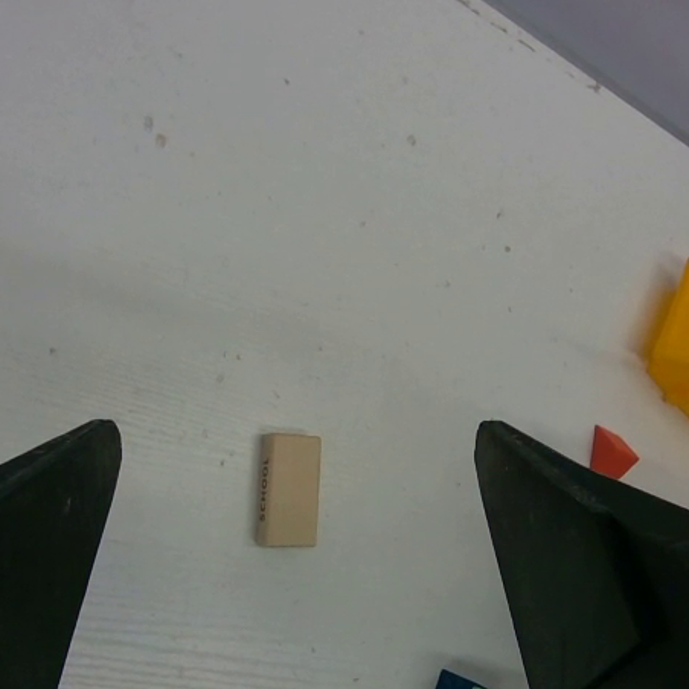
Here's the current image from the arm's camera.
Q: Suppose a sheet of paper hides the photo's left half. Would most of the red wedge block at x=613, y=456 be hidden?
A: no
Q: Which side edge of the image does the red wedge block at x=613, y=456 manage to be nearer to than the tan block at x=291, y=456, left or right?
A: right
